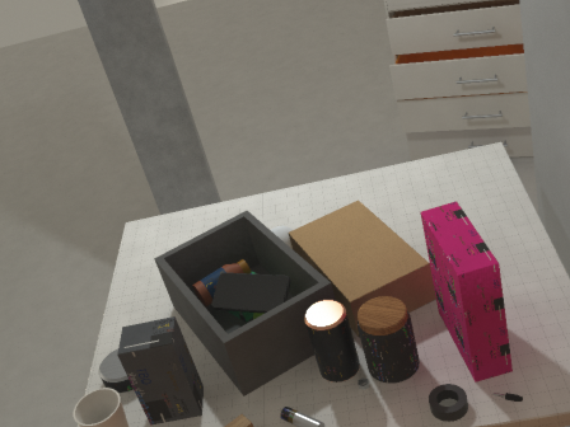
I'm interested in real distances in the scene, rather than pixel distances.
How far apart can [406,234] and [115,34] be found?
113.3cm

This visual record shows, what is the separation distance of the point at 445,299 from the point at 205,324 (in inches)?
15.21

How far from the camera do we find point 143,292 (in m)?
1.65

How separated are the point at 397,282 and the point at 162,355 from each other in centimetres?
40.4

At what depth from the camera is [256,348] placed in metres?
1.33

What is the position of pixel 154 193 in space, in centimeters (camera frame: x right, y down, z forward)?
(-41.1, -6.2, 260.6)

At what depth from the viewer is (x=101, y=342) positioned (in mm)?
1554

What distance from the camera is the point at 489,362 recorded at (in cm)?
125.4

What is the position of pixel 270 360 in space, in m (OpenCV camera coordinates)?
(-0.024, 0.238, 1.353)

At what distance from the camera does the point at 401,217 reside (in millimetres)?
1654

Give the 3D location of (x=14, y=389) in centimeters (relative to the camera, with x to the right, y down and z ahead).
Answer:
(-89.9, 58.7, 274.2)

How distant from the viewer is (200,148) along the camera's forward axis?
8.261 ft

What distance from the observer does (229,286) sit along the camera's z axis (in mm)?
1449

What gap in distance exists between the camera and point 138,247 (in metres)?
1.79

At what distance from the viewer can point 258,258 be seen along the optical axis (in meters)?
1.62

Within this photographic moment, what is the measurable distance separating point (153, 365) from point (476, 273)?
0.50 m

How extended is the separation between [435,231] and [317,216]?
0.51 meters

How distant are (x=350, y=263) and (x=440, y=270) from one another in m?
0.21
